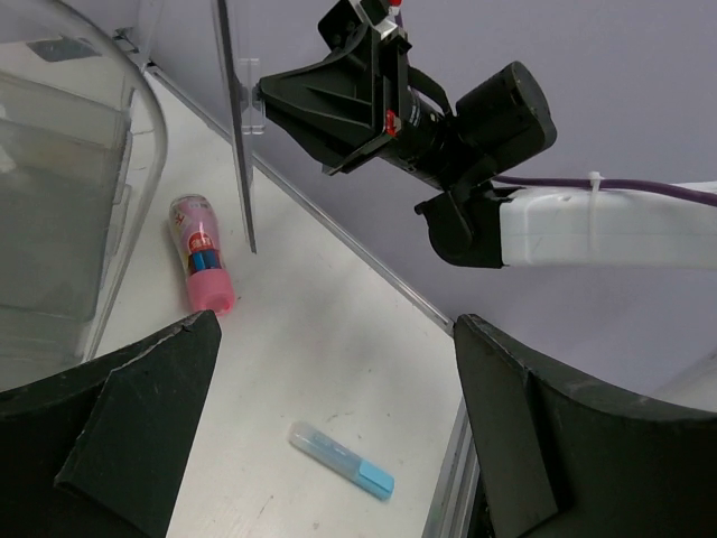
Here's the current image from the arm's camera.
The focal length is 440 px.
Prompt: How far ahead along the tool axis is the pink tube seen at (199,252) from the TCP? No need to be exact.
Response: 210mm.

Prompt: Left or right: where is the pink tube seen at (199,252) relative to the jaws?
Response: Left.

